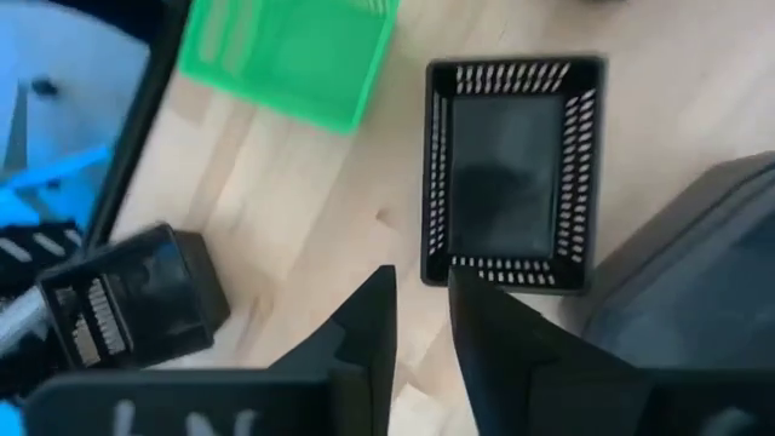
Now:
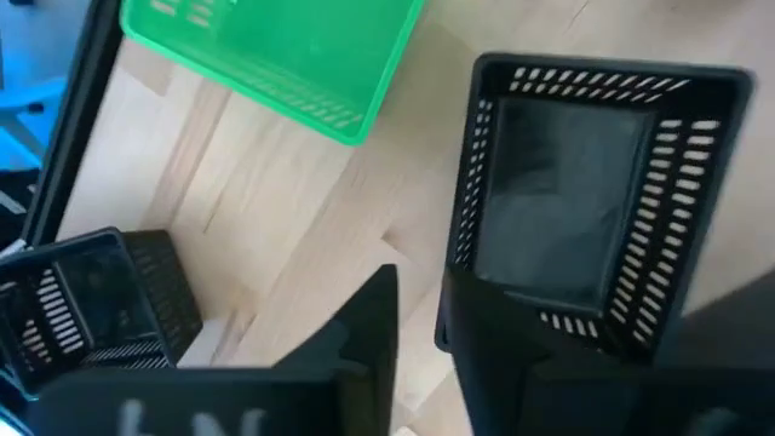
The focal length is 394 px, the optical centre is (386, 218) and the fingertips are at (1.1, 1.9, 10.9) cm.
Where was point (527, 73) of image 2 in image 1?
[464, 73]
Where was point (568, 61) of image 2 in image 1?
[487, 58]
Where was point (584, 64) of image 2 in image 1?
[498, 59]
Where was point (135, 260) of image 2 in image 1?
[180, 251]
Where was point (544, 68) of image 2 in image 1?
[473, 66]
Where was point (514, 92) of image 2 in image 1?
[460, 94]
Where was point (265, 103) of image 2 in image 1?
[281, 110]
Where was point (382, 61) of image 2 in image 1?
[362, 76]
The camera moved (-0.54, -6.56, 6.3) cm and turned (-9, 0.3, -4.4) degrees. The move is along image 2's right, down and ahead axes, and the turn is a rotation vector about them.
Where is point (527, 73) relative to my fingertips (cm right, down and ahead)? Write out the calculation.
In image 1: (464, 73)
Lens distortion: small
Corrected for the turn = (464, 73) rotated by (9, -0.3, 4.4) degrees = (482, 5)
Shift in y = 5 - 73 = -68 px
Pixels from centre = 5 - 218 = -213 px
Depth = (focal length * move down - pixels from centre * move ahead) / shift = (394 * (-6.56) - (-213) * 6.3) / (-68) = (-2584.64 - (-1341.9)) / (-68) = -1242.74 / (-68) = 18.3 cm
Right of the camera = (x - centre x) * depth / focal length = (527 - 386) * 18.3 / 394 = 6.5 cm
Down from the camera = (y - centre y) * depth / focal length = (73 - 218) * 18.3 / 394 = -6.7 cm
Offset = (right, down, depth) - fingertips = (6.5, -6.7, 18.3) - (1.1, 1.9, 10.9) = (5.4, -8.6, 7.4) cm
Would closing now pinch that exact spot? no
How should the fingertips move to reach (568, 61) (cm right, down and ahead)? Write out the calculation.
In image 1: (487, 58)
Lens distortion: small
Corrected for the turn = (487, 58) rotated by (9, -0.3, 4.4) degrees = (508, -10)
Shift in y = -10 - 61 = -71 px
Pixels from centre = -10 - 218 = -228 px
Depth = (focal length * move down - pixels from centre * move ahead) / shift = (394 * (-6.56) - (-228) * 6.3) / (-71) = (-2584.64 - (-1436.4)) / (-71) = -1148.24 / (-71) = 16.2 cm
Right of the camera = (x - centre x) * depth / focal length = (568 - 386) * 16.2 / 394 = 7.5 cm
Down from the camera = (y - centre y) * depth / focal length = (61 - 218) * 16.2 / 394 = -6.5 cm
Offset = (right, down, depth) - fingertips = (7.5, -6.5, 16.2) - (1.1, 1.9, 10.9) = (6.4, -8.4, 5.3) cm
Would closing now pinch that exact spot? no
